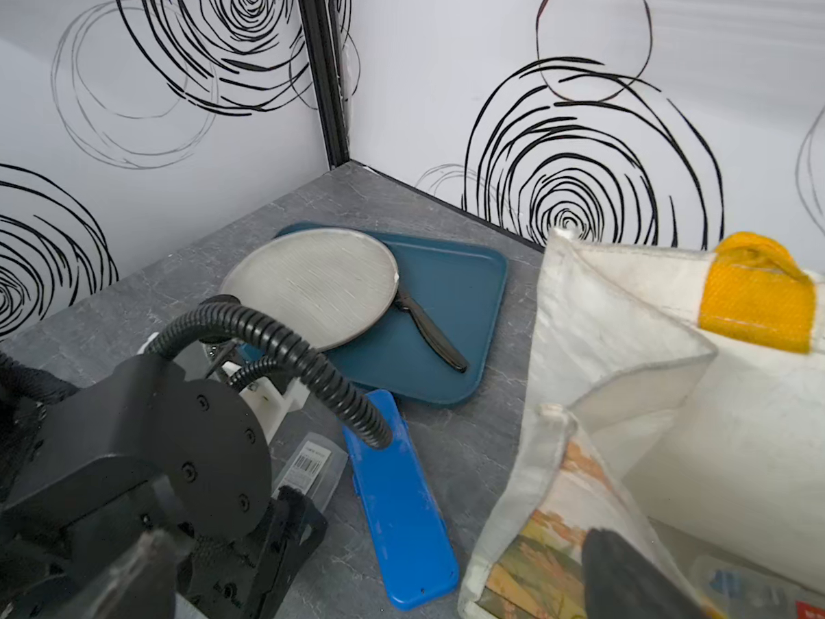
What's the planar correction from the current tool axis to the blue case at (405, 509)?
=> 16 mm to the right; 194 mm down
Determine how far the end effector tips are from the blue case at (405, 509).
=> Around 259 mm
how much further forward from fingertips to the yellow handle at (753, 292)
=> Around 115 mm
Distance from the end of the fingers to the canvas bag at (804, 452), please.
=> Around 218 mm
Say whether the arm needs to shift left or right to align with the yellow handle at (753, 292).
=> Right
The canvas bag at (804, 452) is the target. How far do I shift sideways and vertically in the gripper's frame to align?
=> 187 mm to the right; 62 mm down
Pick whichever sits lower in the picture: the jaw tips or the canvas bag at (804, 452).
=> The jaw tips
